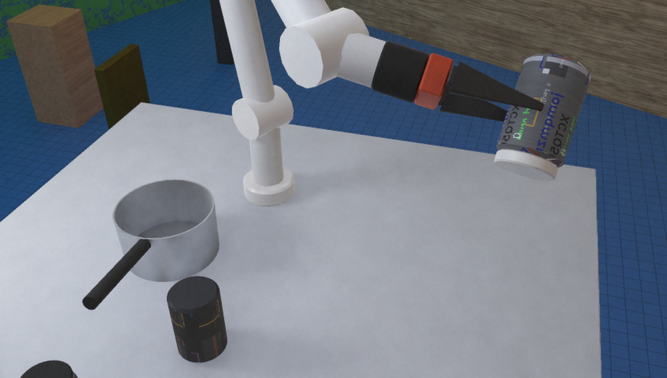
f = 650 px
Q1. Is the spot at pixel (201, 190) further back in the scene than the can at (197, 318)?
A. No B. Yes
A1. B

Q2. Judging by depth only, is the pot at (160, 220) nearer to the viewer than the jar at (548, 128)?
A. No B. Yes
A2. A

Q3. From where this photo was taken, how far away is the spot at pixel (638, 304)?
A. 157 cm B. 230 cm
A3. B

Q4. How far does the camera sit from the spot at pixel (199, 331)?
A. 91 cm B. 132 cm
A4. A

